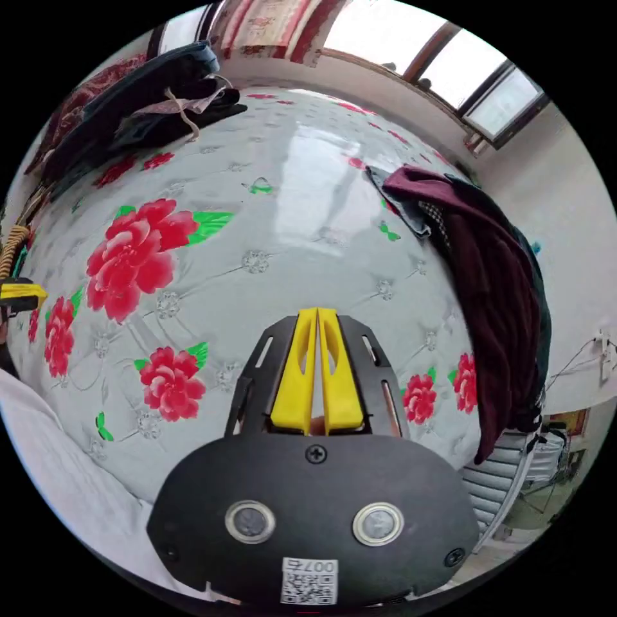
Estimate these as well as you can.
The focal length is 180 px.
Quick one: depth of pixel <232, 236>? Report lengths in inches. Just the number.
9.1
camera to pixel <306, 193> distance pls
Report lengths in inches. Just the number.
11.4
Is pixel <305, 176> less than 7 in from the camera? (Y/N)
N
